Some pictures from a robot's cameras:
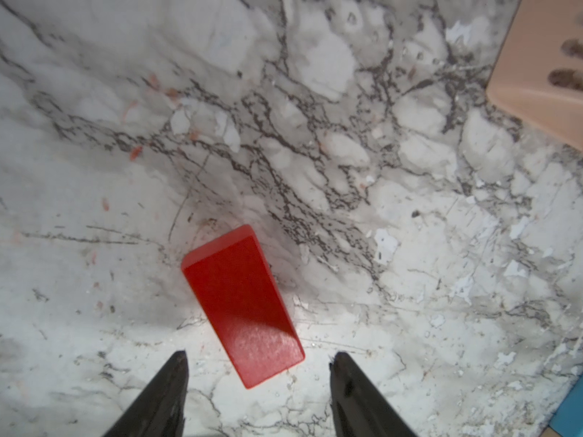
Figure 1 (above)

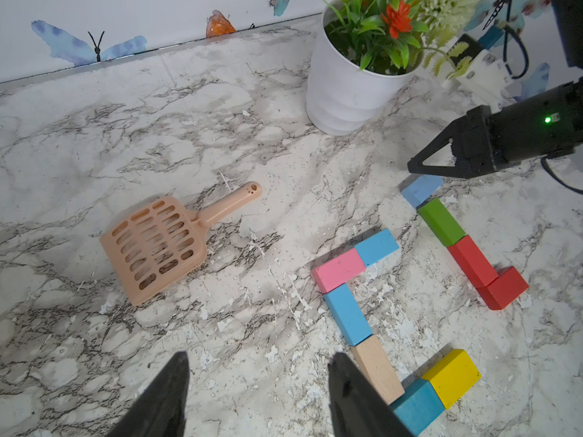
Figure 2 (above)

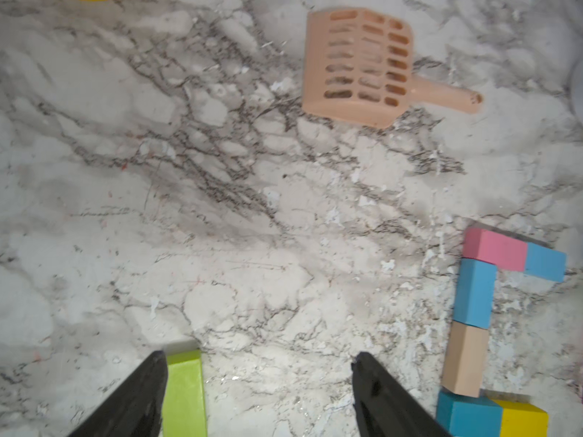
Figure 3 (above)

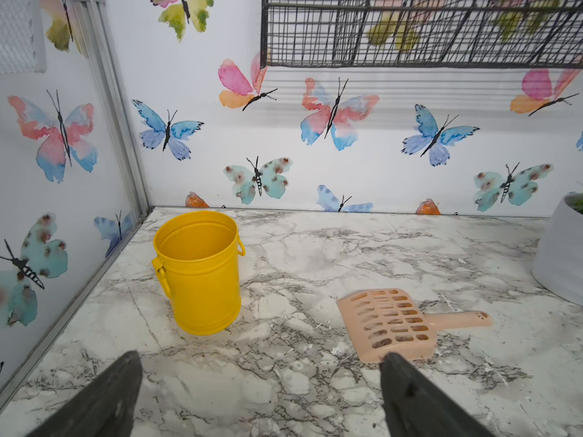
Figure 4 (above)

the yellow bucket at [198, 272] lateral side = left
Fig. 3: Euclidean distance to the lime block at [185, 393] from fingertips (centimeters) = 12
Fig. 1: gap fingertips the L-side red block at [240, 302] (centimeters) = 2
